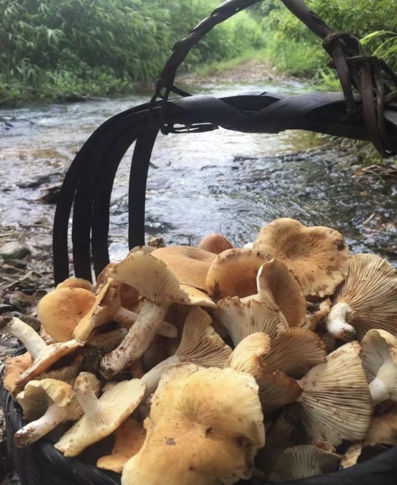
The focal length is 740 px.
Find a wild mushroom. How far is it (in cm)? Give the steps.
Pixel: (150, 311)
Opposite edges: (110, 377), (163, 263)
Size in the image = √((163 − 110)² + (377 − 263)²) = 126 px
Real size ≈ 8.6 cm
Depth = focal length × real size ÷ size in the image = 740 × 8.6 ÷ 126 = 50.5 cm
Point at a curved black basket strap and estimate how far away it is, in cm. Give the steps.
Pixel: (75, 179)
Opposite edges: (54, 279), (128, 109)
Size in the image = √((128 − 54)² + (279 − 109)²) = 185 px
Real size ≈ 15.9 cm
Depth = focal length × real size ÷ size in the image = 740 × 15.9 ÷ 185 = 63.6 cm
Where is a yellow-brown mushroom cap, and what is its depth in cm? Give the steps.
Pixel: (307, 253)
Opposite edges: (262, 227), (345, 276)
Size in the image = √((345 − 262)² + (276 − 227)²) = 96 px
Real size ≈ 7.5 cm
Depth = focal length × real size ÷ size in the image = 740 × 7.5 ÷ 96 = 57.8 cm
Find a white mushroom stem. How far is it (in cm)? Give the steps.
Pixel: (134, 340)
Opposite edges: (104, 376), (166, 304)
Size in the image = √((166 − 104)² + (376 − 304)²) = 95 px
Real size ≈ 6.6 cm
Depth = focal length × real size ÷ size in the image = 740 × 6.6 ÷ 95 = 51.4 cm
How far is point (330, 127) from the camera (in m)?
0.531
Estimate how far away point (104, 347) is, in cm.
53.8
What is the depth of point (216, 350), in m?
0.505
